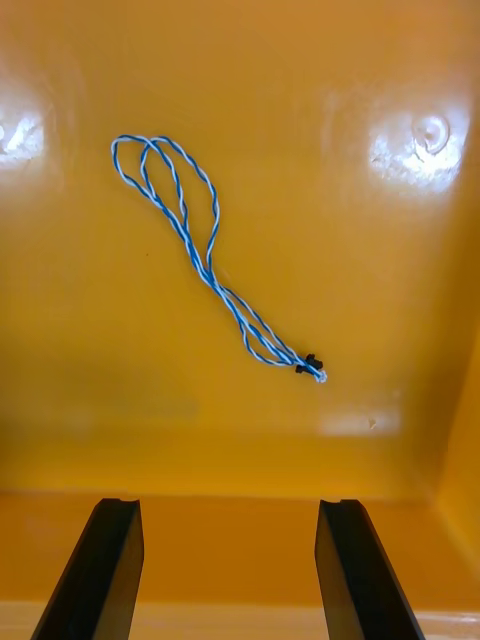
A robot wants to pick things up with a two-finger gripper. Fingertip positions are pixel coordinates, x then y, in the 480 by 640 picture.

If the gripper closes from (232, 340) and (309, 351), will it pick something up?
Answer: No

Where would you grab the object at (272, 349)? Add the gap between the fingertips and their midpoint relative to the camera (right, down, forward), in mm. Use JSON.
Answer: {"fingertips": [[249, 376], [294, 315]], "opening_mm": 42, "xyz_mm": [21, 14, 210]}

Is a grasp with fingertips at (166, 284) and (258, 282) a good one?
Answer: No

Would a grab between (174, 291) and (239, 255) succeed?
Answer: Yes

